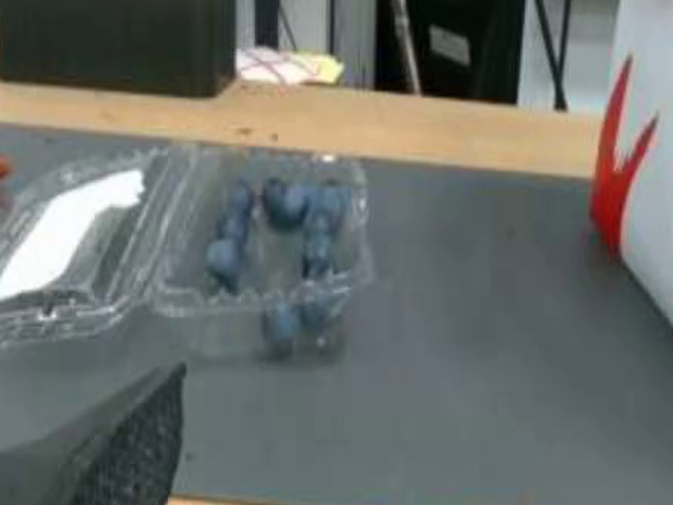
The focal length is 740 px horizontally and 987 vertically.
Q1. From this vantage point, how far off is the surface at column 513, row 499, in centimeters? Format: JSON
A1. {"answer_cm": 26.7}

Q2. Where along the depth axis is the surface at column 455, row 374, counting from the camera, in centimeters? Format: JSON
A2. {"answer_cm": 34.4}

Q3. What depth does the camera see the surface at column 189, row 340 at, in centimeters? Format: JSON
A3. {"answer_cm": 36.8}

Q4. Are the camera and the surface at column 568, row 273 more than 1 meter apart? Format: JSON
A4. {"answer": false}

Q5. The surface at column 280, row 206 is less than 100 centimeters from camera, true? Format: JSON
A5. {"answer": true}

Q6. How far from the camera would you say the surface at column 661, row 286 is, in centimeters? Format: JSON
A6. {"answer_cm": 37.9}

